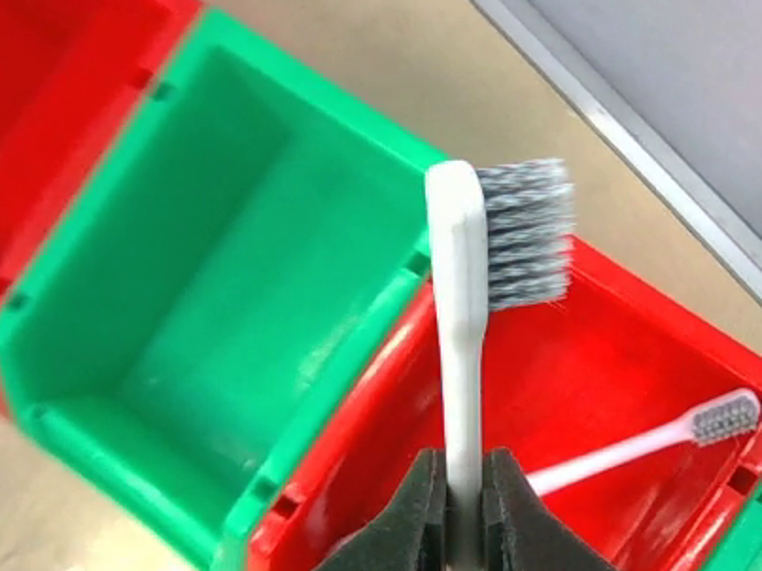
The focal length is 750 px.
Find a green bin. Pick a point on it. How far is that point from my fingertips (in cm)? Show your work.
Where the fingertips would meet: pixel (466, 465), depth ≈ 15.0 cm
Green bin: pixel (222, 280), depth ≈ 33.1 cm
Forward = object depth - fingertip depth = 33.1 - 15.0 = 18.1 cm
Right of the fingertips ≈ -11.0 cm
Down from the fingertips ≈ -6.3 cm
Distance = sqrt(forward^2 + right^2 + down^2) = sqrt(18.1^2 + (-11.0)^2 + (-6.3)^2) = 22.1 cm
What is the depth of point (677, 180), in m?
0.33
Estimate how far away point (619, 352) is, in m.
0.28
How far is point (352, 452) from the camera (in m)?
0.25
